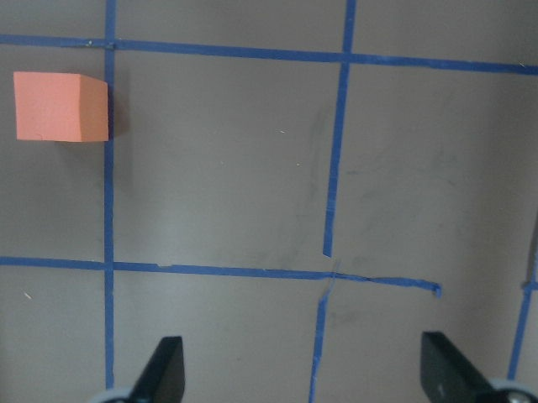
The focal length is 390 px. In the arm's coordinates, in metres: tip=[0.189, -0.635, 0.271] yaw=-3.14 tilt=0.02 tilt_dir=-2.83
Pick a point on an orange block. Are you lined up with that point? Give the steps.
Orange block: at (60, 107)
Spot straight below the gripper: (279, 230)
Offset right in the picture ≈ -0.196 m
Offset up in the picture ≈ 0.129 m
Picture right, in the arm's axes = (cos(yaw), sin(yaw)) = (cos(-3.14), sin(-3.14)) = (-1.000, -0.002)
Picture up, in the arm's axes = (-sin(yaw), cos(yaw)) = (0.002, -1.000)
Move = offset right × picture right + offset up × picture up = -0.196 × (-1.000, -0.002) + 0.129 × (0.002, -1.000) = (0.196, -0.129) m
New position = tip + move = (0.189, -0.635) + (0.196, -0.129) = (0.385, -0.764) m
Length of the move = √(0.196² + (-0.129)²) = 0.235 m
Lined up (within 0.02 m)? 0.235 ≥ 0.02, so no
